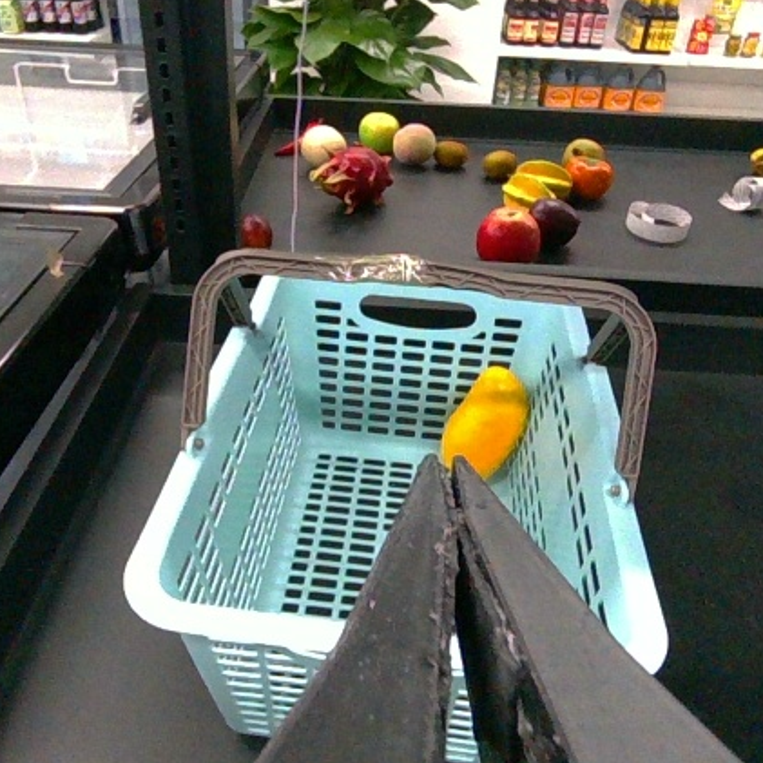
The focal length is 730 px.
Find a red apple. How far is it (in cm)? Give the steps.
Pixel: (506, 234)
Endpoints: (477, 234), (540, 234)
Size in the image = 540 - 477 = 63 px
Physical size ~ 9.5 cm
Depth = focal length * physical size / size in the image = 730 * 9.5 / 63 = 110.1 cm
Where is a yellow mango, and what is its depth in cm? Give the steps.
Pixel: (486, 424)
Endpoints: (461, 406), (515, 443)
Size in the image = sqrt((515 - 461)**2 + (443 - 406)**2) = 65 px
Physical size ~ 6.1 cm
Depth = focal length * physical size / size in the image = 730 * 6.1 / 65 = 68.5 cm
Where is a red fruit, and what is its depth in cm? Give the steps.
Pixel: (357, 176)
Endpoints: (335, 155), (381, 198)
Size in the image = sqrt((381 - 335)**2 + (198 - 155)**2) = 63 px
Physical size ~ 10.9 cm
Depth = focal length * physical size / size in the image = 730 * 10.9 / 63 = 126.3 cm
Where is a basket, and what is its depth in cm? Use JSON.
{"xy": [321, 403], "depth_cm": 75.3}
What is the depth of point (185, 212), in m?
0.861
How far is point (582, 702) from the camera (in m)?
0.064
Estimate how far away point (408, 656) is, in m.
0.065
